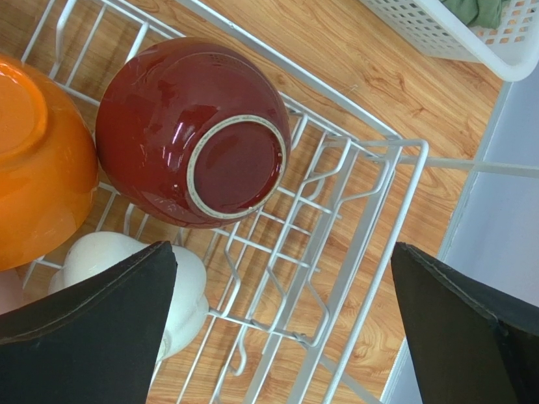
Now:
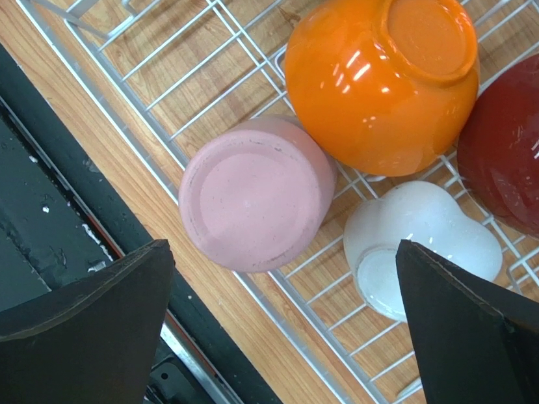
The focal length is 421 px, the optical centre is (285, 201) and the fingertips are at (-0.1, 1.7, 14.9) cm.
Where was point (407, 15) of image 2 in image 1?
out of view
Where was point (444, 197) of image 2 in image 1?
[119, 238]
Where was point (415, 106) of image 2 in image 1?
[14, 186]
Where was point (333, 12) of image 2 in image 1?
out of view
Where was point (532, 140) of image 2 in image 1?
[158, 150]
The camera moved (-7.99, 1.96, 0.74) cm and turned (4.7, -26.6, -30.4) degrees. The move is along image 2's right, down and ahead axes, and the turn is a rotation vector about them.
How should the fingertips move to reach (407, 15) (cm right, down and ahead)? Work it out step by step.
Match in image 1: out of view, so can't triangulate
Depth ≈ 20.8 cm
Right of the camera = (x - centre x) × depth / focal length = (407 - 285) × 20.8 / 421 = 6.0 cm
Down from the camera = (y - centre y) × depth / focal length = (15 - 201) × 20.8 / 421 = -9.2 cm
Offset = (right, down, depth) - fingertips = (6.0, -9.2, 20.8) - (-0.1, 1.7, 14.9) = (6.1, -10.9, 5.9) cm
Between the fingers? no
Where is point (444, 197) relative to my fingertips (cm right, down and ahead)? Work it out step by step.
Match in image 1: (119, 238)
Lens distortion: small
Without the rotation = (119, 238) rotated by (-4.7, 26.6, 30.4) degrees = (309, 234)
Shift in x = 309 - 444 = -135 px
Pixels from centre = 309 - 285 = 24 px
Depth = (focal length × move right - pixels from centre × move ahead) / shift = (421 × (-7.99) - 24 × 0.74) / (-135) = (-3363.79 - 17.76) / (-135) = -3381.55 / (-135) = 25.0 cm
Right of the camera = (x - centre x) × depth / focal length = (444 - 285) × 25.0 / 421 = 9.4 cm
Down from the camera = (y - centre y) × depth / focal length = (197 - 201) × 25.0 / 421 = -0.2 cm
Offset = (right, down, depth) - fingertips = (9.4, -0.2, 25.0) - (-0.1, 1.7, 14.9) = (9.5, -1.9, 10.1) cm
Between the fingers? no
